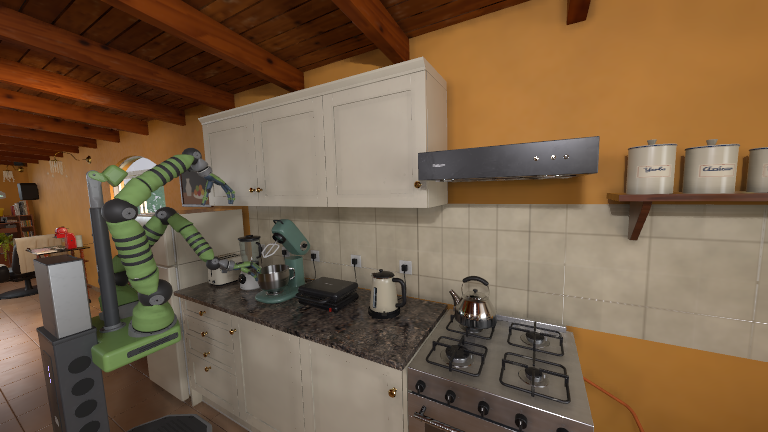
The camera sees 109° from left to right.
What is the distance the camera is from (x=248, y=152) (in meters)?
1.867

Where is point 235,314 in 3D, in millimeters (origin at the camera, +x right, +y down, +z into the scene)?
(-866, 574, 1609)

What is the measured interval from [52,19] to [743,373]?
357.5 cm

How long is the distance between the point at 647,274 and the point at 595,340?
0.377 meters

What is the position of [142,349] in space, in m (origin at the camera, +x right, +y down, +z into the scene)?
(-1.027, 0.568, 1.173)

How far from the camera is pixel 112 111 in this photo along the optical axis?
2883 mm

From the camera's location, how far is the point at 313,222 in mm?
2088

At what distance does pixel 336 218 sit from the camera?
197.5 cm

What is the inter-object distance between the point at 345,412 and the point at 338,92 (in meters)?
1.601

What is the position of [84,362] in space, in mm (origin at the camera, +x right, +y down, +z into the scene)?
(-1223, 598, 1127)

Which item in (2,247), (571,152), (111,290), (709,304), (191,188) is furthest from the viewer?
(2,247)

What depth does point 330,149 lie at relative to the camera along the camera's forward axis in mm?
1523

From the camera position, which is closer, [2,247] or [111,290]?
[111,290]

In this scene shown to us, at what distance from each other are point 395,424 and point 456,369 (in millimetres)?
398

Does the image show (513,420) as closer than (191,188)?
Yes

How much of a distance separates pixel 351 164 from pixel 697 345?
5.551 ft

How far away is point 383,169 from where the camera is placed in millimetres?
1382

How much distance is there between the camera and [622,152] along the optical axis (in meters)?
1.176

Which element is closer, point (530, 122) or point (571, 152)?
point (571, 152)

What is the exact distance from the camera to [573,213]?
1.282 meters

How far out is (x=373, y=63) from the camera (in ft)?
5.605

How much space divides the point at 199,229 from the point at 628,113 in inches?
106.41

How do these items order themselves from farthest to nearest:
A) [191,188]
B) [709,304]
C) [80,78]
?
[191,188] → [80,78] → [709,304]
